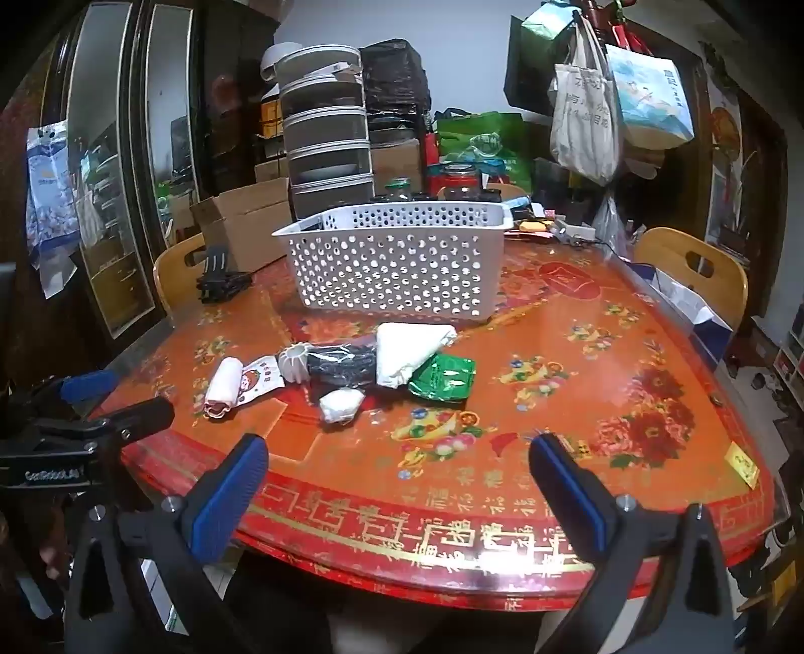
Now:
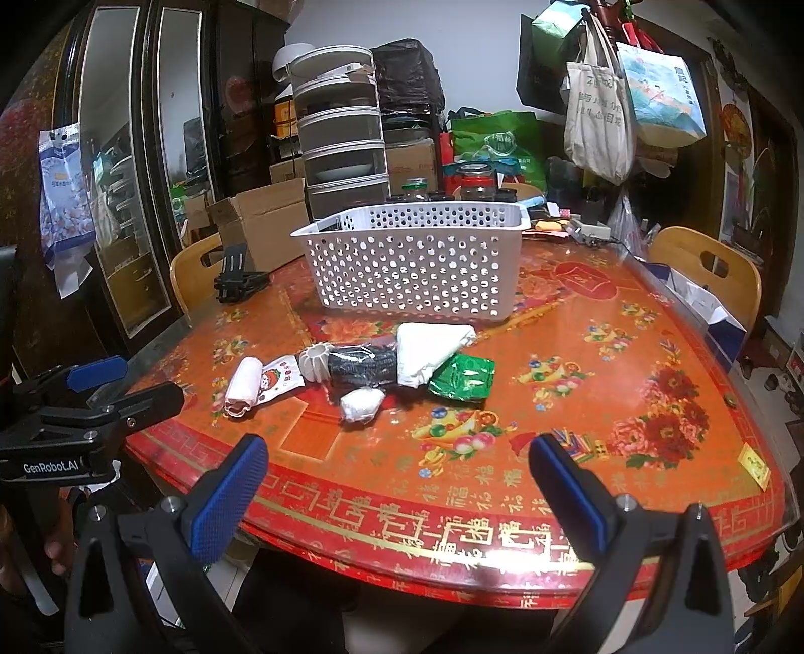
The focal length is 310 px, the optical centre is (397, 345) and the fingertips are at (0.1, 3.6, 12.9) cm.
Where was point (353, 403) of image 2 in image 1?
[332, 404]
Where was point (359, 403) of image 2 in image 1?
[338, 404]
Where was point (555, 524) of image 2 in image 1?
[540, 526]
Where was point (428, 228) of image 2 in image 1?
[411, 227]
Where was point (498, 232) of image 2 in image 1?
[480, 231]
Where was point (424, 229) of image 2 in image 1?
[407, 228]
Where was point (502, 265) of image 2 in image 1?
[484, 265]
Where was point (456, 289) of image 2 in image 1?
[437, 288]
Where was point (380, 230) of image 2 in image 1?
[362, 229]
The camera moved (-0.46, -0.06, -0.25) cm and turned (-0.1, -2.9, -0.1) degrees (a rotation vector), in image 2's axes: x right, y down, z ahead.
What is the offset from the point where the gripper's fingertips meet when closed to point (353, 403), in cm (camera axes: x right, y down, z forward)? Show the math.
Match in image 1: (332, 404)
Lens distortion: small
Without the rotation = (332, 404) rotated by (0.1, 2.9, 0.1) degrees = (348, 403)
Shift in x = 348 - 353 = -5 px, too small to triangulate
Depth by eye: about 24.9 cm
Right of the camera = (x - centre x) * depth / focal length = (353 - 397) * 24.9 / 310 = -3.5 cm
Down from the camera = (y - centre y) * depth / focal length = (403 - 345) * 24.9 / 310 = 4.7 cm
Offset = (right, down, depth) - fingertips = (-3.5, 4.7, 24.9) - (0.1, 3.6, 12.9) = (-3.6, 1.1, 12.0) cm
Between the fingers? no
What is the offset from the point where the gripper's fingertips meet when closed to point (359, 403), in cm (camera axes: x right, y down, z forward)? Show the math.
Match in image 1: (338, 404)
Lens distortion: small
Without the rotation = (338, 404) rotated by (0.1, 2.9, 0.1) degrees = (354, 403)
Shift in x = 354 - 359 = -5 px, too small to triangulate
Depth by eye: about 25.0 cm
Right of the camera = (x - centre x) * depth / focal length = (359 - 397) * 25.0 / 310 = -3.1 cm
Down from the camera = (y - centre y) * depth / focal length = (403 - 345) * 25.0 / 310 = 4.7 cm
Offset = (right, down, depth) - fingertips = (-3.1, 4.7, 25.0) - (0.1, 3.6, 12.9) = (-3.2, 1.1, 12.1) cm
Between the fingers? no
